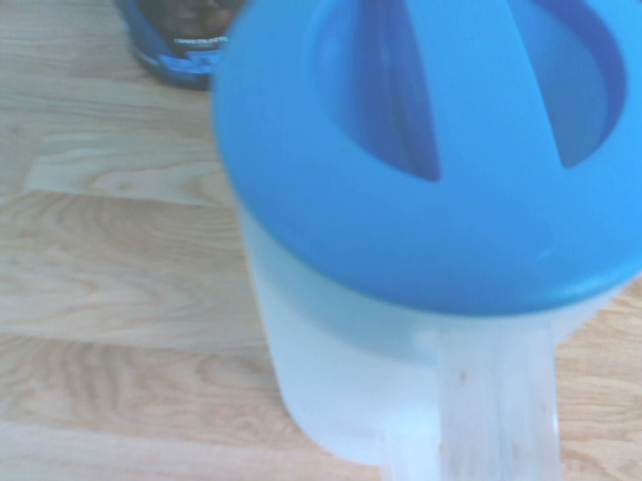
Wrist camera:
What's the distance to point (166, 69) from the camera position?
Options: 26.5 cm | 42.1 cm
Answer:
42.1 cm
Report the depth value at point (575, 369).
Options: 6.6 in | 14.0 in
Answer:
14.0 in
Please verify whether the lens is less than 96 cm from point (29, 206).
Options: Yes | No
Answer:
Yes
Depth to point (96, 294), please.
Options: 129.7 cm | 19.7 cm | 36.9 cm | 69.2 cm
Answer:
36.9 cm
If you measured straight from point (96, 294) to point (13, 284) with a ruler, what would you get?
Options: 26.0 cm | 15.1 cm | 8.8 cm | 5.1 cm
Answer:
5.1 cm
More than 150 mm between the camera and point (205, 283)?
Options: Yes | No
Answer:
Yes
